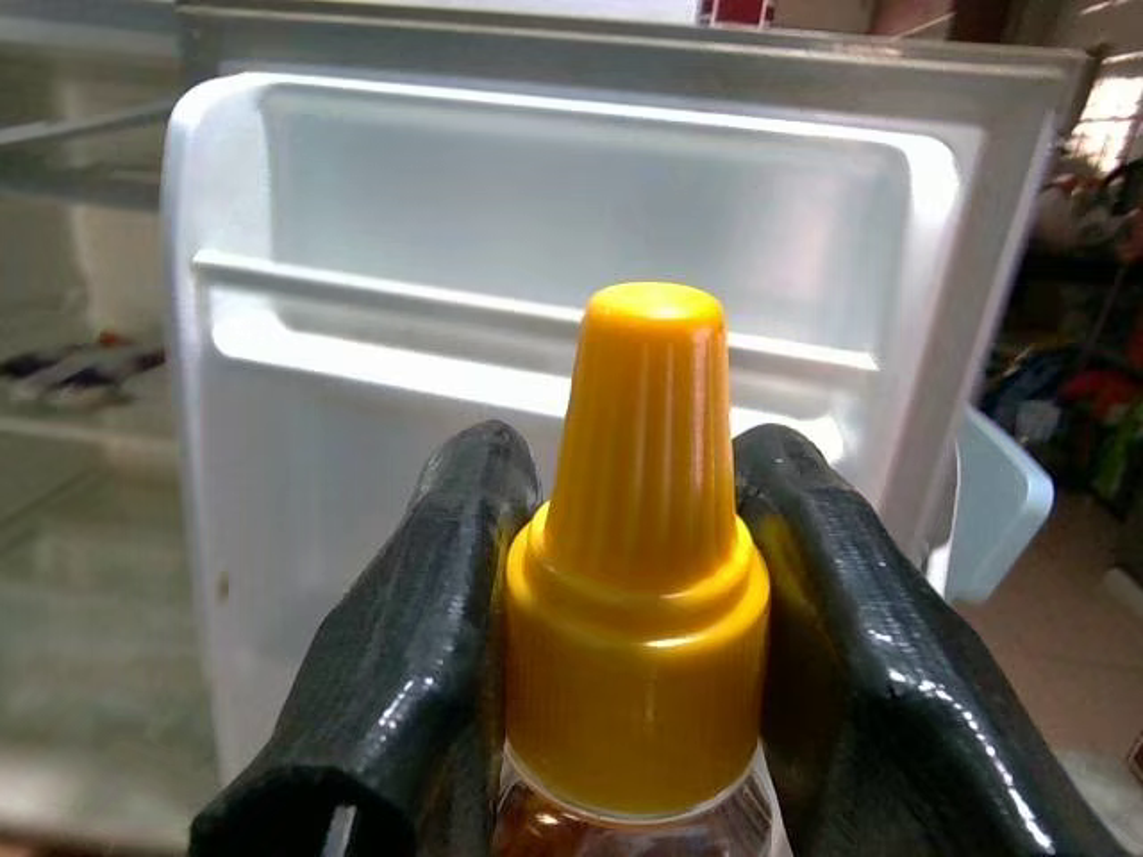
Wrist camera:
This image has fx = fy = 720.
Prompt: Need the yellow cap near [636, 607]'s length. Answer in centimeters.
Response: About 5.3 centimeters

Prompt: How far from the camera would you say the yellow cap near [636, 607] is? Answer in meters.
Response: About 0.066 meters

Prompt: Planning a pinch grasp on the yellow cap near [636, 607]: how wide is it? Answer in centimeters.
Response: About 2.5 centimeters

